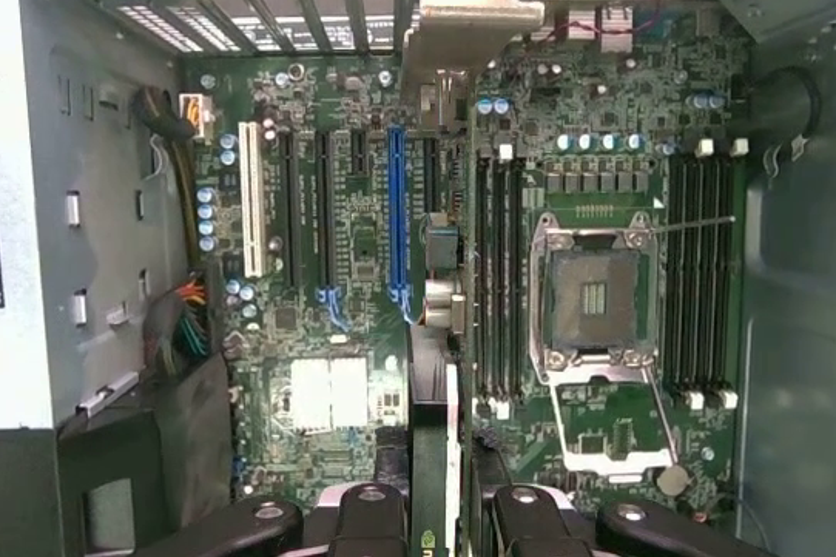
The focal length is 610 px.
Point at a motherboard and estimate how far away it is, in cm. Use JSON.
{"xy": [597, 162], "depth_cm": 35.2}
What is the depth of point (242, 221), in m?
0.34
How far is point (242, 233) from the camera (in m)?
0.34
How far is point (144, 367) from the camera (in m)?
0.29
